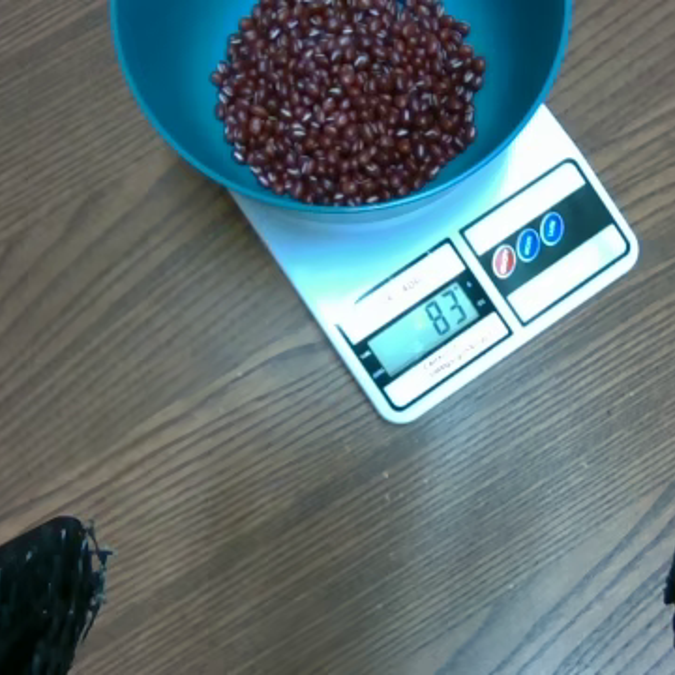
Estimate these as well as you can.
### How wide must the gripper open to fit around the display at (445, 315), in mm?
I'd estimate 21 mm.

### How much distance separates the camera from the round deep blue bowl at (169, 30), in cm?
Depth: 24.9 cm.

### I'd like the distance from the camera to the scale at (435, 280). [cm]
29.0 cm.

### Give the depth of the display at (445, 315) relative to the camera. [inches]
Roughly 11.4 in.

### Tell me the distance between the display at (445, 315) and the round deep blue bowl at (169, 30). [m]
roughly 0.170 m

